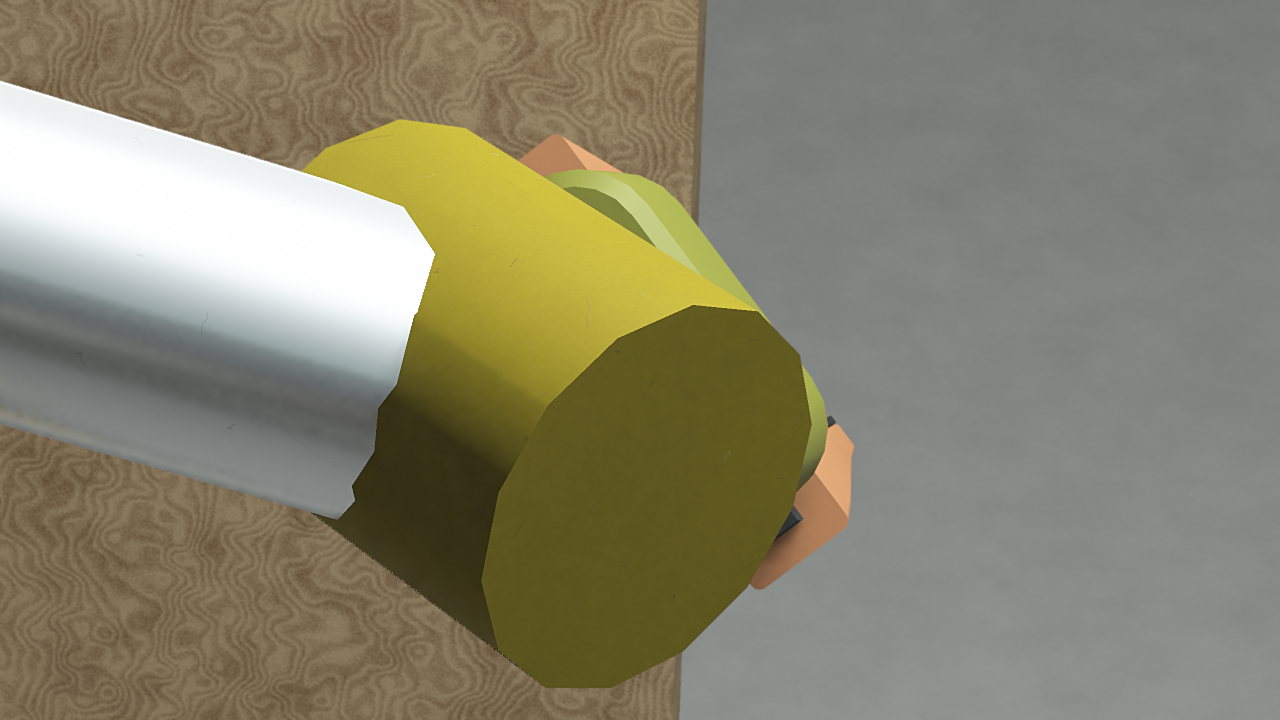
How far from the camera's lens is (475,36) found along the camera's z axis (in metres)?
2.052

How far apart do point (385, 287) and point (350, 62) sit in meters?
1.399

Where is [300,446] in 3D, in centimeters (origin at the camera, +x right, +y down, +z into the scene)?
(-5.4, 1.4, 67.7)

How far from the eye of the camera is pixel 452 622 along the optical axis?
2241 millimetres

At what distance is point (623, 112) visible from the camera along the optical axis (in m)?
2.068

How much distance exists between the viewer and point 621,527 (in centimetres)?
67.9

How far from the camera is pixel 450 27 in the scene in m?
2.050

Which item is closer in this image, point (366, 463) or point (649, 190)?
point (366, 463)

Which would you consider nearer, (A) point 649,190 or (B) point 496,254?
(B) point 496,254

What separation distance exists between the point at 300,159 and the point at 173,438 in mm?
1427

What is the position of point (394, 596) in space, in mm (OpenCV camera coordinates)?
(-129, 124, 2235)

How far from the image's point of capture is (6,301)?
662 mm

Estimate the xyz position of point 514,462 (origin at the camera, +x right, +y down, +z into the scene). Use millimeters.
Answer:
(-19, 16, 655)

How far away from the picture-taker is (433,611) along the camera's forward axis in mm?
2238

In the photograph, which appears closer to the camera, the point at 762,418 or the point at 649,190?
the point at 762,418

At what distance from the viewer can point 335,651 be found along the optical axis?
2.257 metres

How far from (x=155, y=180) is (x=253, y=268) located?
0.83 inches

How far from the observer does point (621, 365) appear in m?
0.662

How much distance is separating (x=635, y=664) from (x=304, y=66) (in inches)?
54.89

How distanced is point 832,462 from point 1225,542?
73.25 inches
